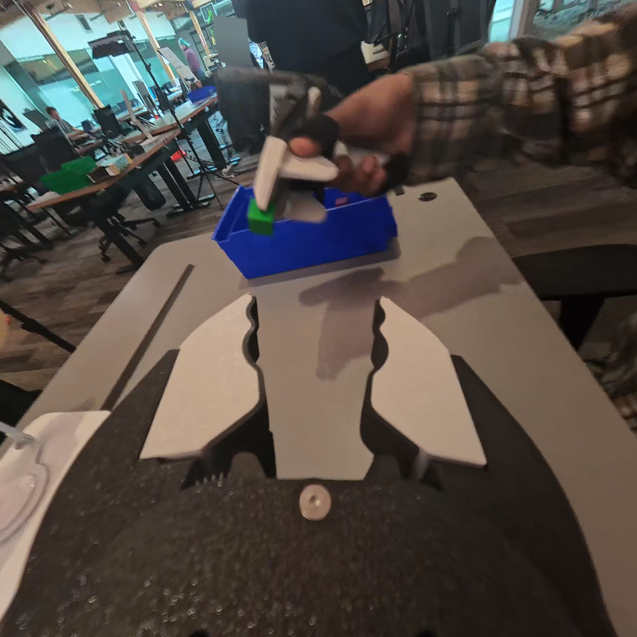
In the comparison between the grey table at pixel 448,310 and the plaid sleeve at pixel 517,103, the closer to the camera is the plaid sleeve.
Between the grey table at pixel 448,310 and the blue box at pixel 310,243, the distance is 234 millimeters.
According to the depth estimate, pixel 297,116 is 219 millimeters from the camera.
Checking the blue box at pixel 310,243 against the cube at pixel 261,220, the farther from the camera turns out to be the blue box.
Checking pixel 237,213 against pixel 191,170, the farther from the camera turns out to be pixel 191,170.
